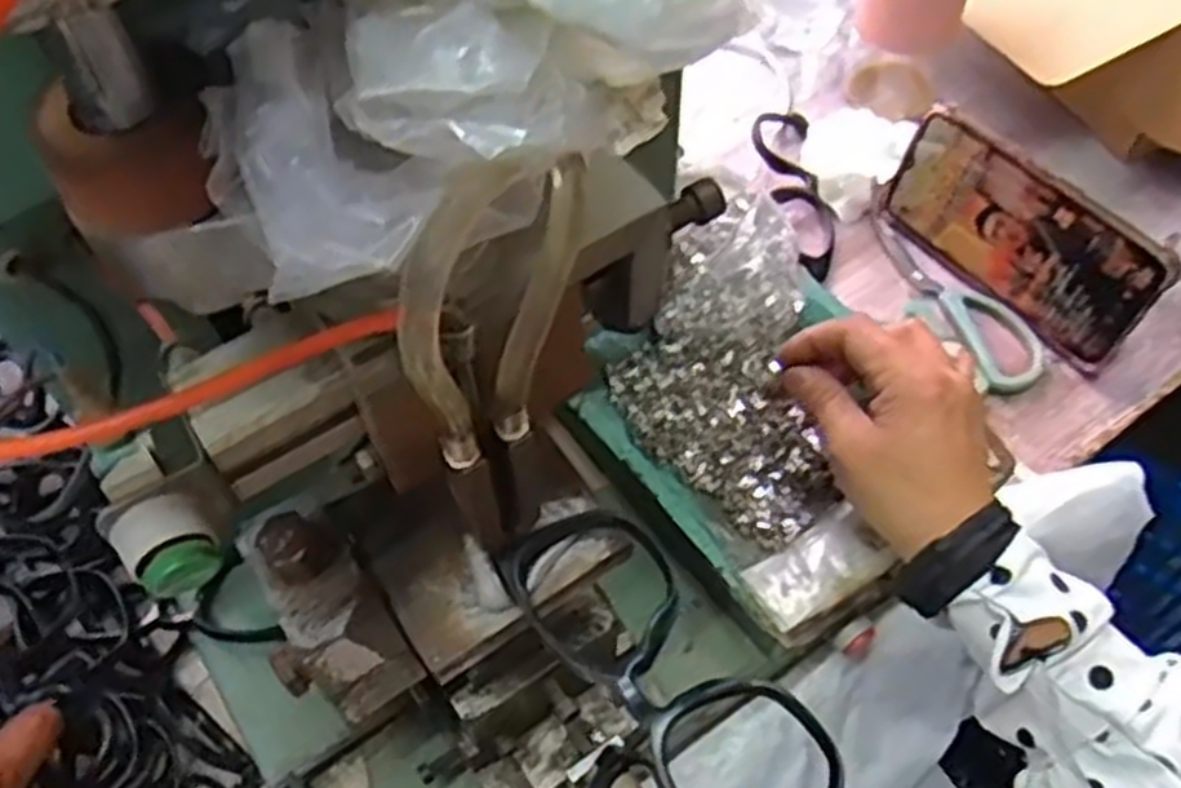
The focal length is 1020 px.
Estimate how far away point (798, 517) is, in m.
0.48
